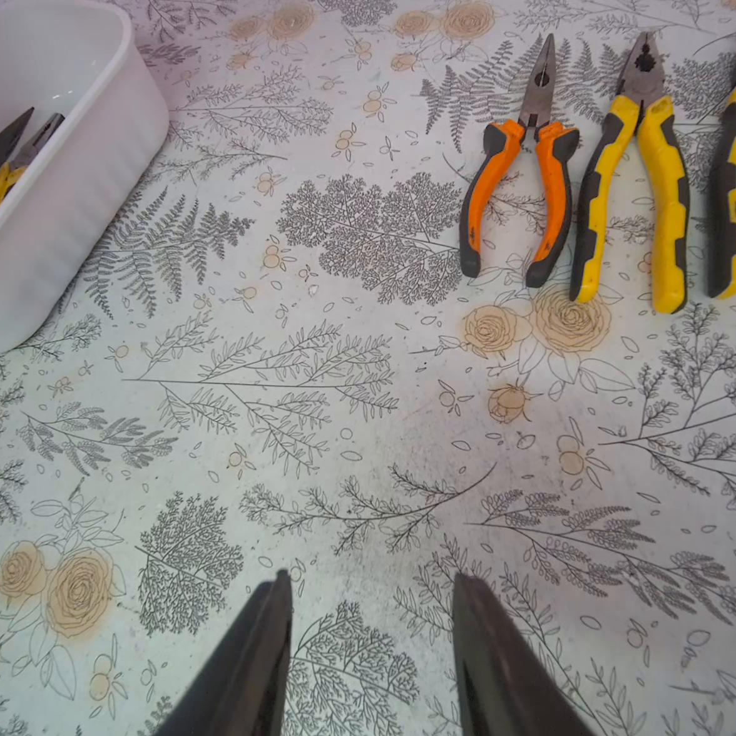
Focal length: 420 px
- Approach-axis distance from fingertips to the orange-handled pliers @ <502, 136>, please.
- That'd be 8.5 inches.
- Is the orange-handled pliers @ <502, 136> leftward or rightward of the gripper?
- Right!
